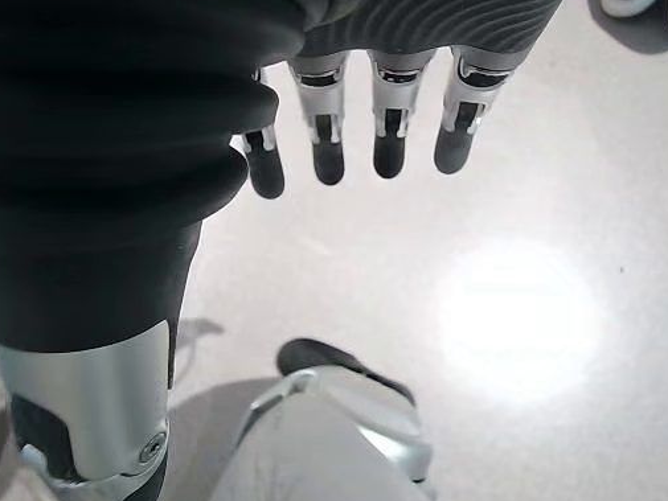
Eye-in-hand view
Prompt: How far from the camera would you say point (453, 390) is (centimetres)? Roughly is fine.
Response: 58 centimetres

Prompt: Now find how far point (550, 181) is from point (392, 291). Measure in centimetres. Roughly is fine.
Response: 31 centimetres

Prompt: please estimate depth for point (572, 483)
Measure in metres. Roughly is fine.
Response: 0.55 metres

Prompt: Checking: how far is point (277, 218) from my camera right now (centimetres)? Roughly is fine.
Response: 66 centimetres

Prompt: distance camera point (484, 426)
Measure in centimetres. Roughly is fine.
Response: 57 centimetres

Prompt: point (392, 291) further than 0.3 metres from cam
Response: yep

